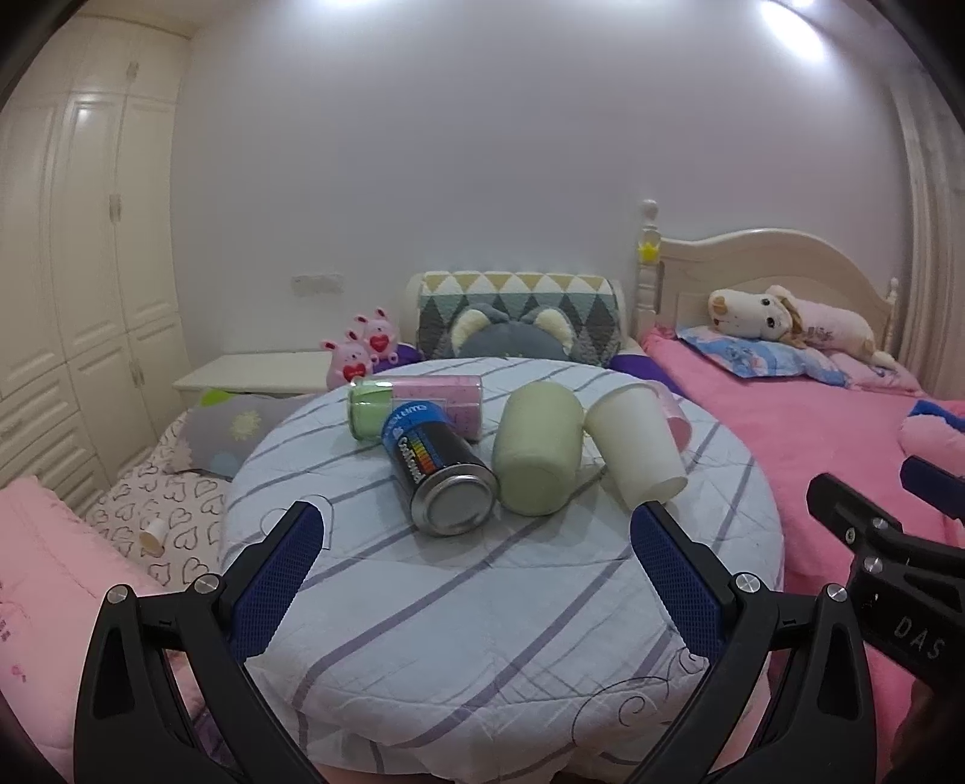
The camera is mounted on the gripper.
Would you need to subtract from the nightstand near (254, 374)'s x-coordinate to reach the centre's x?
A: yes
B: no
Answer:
B: no
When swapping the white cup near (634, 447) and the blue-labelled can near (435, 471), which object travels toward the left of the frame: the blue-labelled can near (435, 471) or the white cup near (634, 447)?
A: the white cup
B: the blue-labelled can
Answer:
A: the white cup
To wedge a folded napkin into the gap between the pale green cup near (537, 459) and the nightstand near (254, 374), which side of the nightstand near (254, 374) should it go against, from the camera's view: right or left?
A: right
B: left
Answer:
A: right
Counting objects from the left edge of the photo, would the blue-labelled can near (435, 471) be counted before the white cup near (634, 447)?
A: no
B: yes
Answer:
B: yes
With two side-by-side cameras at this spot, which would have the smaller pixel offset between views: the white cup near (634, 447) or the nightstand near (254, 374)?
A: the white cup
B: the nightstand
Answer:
B: the nightstand
